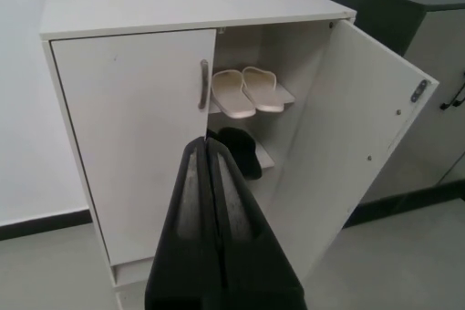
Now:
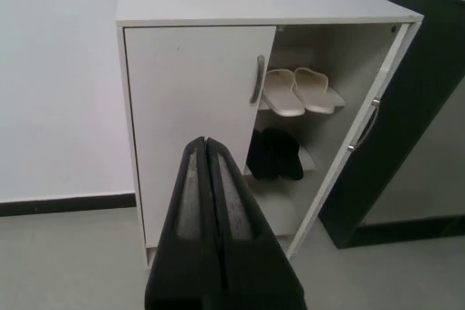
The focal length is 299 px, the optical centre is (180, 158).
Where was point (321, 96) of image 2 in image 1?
[270, 94]
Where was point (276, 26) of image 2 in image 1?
[216, 29]
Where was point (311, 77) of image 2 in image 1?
[260, 75]
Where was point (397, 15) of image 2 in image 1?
[333, 11]
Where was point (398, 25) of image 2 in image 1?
[335, 21]
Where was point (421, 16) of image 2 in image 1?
[354, 12]
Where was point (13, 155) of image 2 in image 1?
out of view
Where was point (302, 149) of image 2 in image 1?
[259, 146]
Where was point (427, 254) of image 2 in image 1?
[382, 234]
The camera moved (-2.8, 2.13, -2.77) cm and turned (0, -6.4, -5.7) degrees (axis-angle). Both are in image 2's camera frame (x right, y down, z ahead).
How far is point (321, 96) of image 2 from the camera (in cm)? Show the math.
Match in image 1: (270, 94)
Lens distortion: small
Corrected for the turn = (270, 94) rotated by (0, 6.4, 5.7) degrees = (314, 103)
Parallax in x = 314 - 321 = -7 px, too small to triangulate
Depth by eye ≈ 67.3 cm
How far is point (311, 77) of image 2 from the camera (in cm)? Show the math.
Match in image 1: (260, 75)
Lens distortion: small
Corrected for the turn = (260, 75) rotated by (0, 6.4, 5.7) degrees = (305, 82)
Parallax in x = 305 - 311 = -6 px, too small to triangulate
Depth by eye ≈ 68.9 cm
